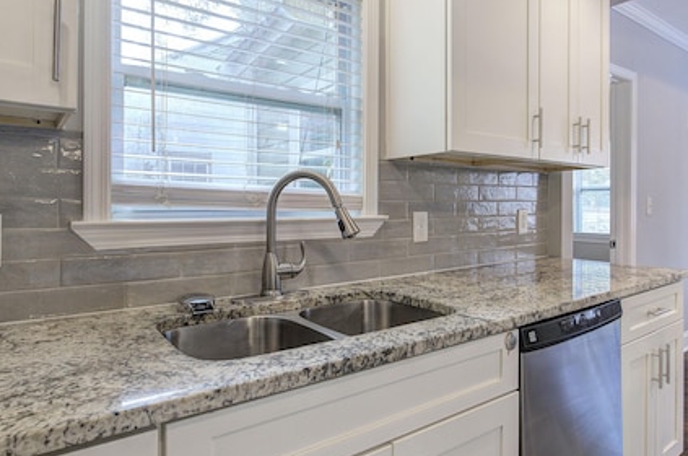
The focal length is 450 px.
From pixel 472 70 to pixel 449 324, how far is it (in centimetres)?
93

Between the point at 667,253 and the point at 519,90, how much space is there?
2692mm

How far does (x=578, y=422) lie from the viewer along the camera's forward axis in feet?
4.68

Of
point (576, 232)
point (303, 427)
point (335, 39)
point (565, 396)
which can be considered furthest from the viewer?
point (576, 232)

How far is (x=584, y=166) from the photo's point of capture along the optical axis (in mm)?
2124

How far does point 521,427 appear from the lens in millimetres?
1271

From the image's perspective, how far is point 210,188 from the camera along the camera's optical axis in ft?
4.55

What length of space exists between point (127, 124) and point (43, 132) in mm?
206

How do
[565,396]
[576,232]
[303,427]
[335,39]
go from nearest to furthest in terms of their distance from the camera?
[303,427] → [565,396] → [335,39] → [576,232]

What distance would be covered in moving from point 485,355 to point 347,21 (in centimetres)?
127

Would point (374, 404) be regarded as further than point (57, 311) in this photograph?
No

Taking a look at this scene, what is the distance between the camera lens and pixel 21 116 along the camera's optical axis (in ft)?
3.38

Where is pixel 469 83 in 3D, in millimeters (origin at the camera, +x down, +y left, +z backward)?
(-510, -439, -1582)

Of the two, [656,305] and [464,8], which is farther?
[656,305]

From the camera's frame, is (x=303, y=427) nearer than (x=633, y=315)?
Yes

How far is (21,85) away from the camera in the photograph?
0.86 meters

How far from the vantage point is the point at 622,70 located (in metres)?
3.02

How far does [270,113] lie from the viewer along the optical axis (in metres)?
1.53

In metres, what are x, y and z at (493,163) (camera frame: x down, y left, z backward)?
(-0.30, -0.68, -2.08)

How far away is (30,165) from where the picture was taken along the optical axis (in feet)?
3.60

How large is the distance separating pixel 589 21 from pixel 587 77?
0.83 feet

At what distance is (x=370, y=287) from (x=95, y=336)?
92 cm

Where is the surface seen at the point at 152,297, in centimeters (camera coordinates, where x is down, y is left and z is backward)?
(19, 54, -128)
